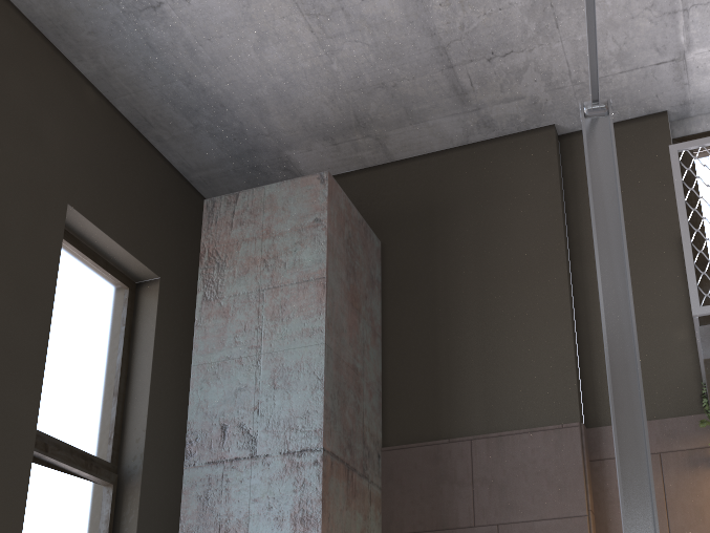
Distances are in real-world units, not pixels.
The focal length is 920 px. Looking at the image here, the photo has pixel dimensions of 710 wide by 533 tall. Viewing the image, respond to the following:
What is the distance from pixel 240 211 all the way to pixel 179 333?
39.5 inches

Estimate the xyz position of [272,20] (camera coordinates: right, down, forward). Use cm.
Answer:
(-43, -129, 520)

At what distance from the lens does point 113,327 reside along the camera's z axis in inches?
223

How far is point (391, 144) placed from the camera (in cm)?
609

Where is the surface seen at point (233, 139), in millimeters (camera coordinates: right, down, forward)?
(-764, -788, 6078)

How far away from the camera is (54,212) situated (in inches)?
199

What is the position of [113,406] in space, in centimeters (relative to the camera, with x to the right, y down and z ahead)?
(-142, 83, 545)

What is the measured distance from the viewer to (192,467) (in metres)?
4.75

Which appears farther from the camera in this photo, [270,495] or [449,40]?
[449,40]

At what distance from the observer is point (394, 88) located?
564 cm

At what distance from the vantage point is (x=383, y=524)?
5033 mm

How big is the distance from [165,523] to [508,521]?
203 cm

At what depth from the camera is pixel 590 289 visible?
537 cm

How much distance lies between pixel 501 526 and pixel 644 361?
1225 mm

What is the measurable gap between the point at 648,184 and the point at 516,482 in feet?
6.56

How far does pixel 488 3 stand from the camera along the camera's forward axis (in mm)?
5059

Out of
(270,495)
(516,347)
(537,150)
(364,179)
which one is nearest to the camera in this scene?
(270,495)

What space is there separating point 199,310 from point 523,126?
2.33m

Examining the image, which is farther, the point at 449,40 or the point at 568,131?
the point at 568,131

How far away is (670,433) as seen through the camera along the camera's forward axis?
4.77 meters

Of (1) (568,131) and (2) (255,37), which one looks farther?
(1) (568,131)

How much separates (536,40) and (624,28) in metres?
0.47

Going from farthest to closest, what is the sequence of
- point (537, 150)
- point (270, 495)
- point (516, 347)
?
point (537, 150), point (516, 347), point (270, 495)
